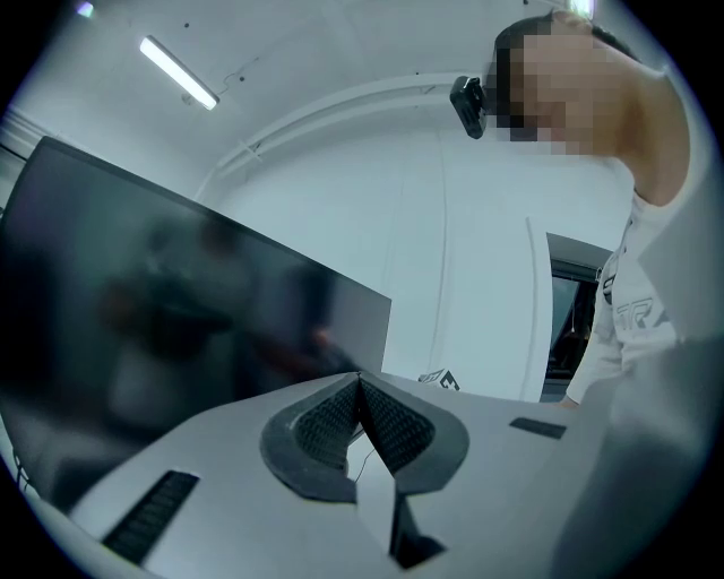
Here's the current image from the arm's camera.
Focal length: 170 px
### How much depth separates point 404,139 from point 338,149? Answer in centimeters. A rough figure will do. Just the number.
27

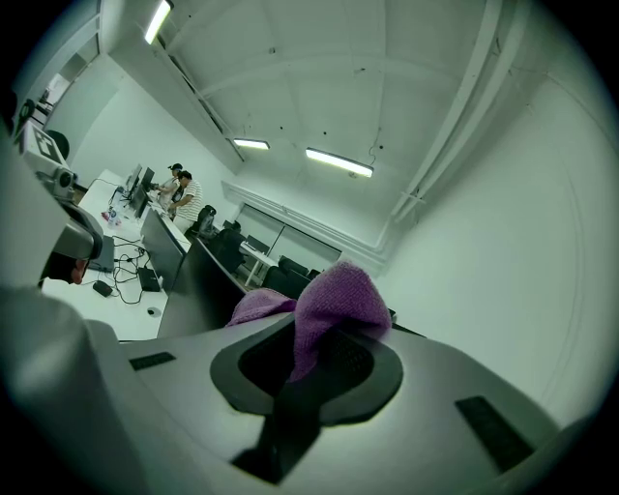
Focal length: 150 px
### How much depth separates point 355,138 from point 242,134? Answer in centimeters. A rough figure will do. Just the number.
140

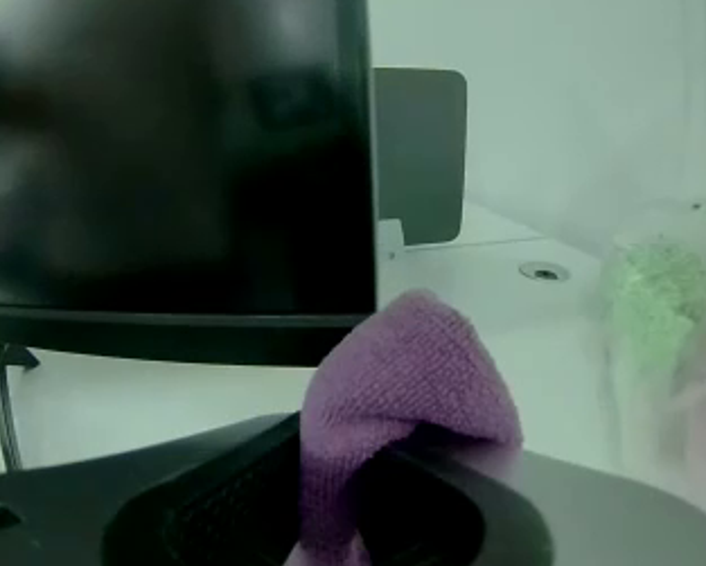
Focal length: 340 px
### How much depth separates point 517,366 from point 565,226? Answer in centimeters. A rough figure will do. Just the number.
35

